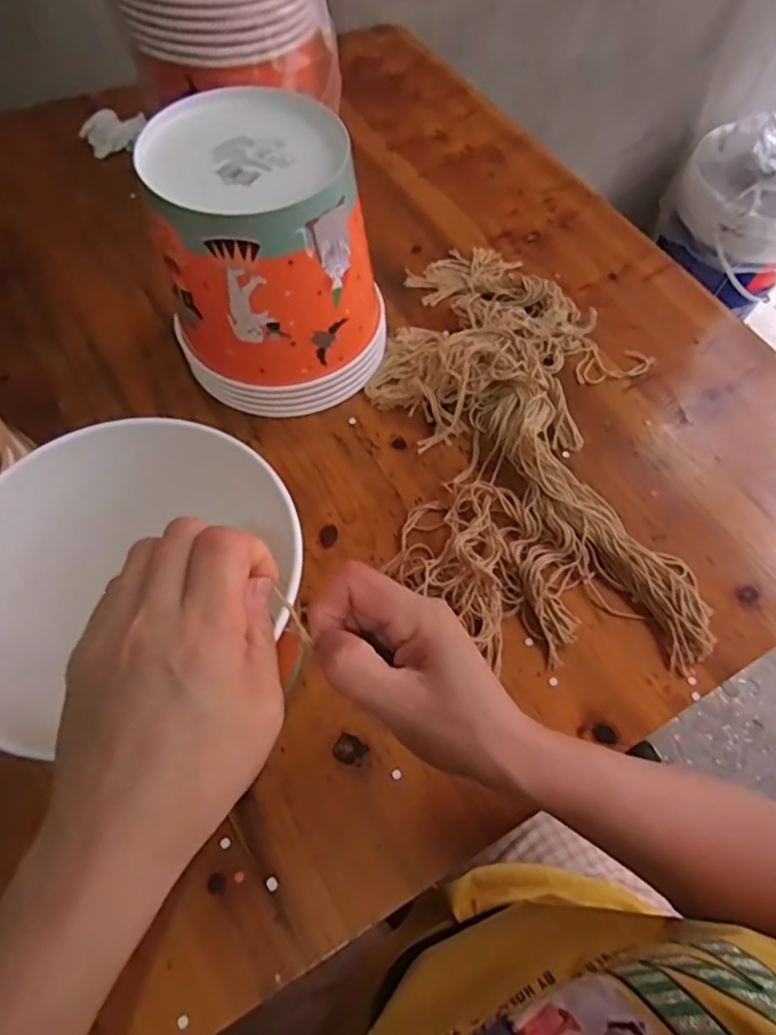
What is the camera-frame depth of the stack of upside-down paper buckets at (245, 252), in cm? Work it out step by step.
Opposite edges: (226, 87), (306, 414)
Actual size across the line of sight ≈ 24.7 cm
Apparent size = √((306 − 226)² + (414 − 87)²) = 337 px
Focal length ≈ 600 px
Distance = focal length × actual size ÷ apparent size = 600 × 24.7 ÷ 337 = 44.0 cm
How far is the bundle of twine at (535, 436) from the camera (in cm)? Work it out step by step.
Opposite edges: (453, 251), (553, 665)
Actual size across the line of sight ≈ 32.9 cm
Apparent size = √((553 − 453)² + (665 − 251)²) = 426 px
Distance = focal length × actual size ÷ apparent size = 600 × 32.9 ÷ 426 = 46.3 cm
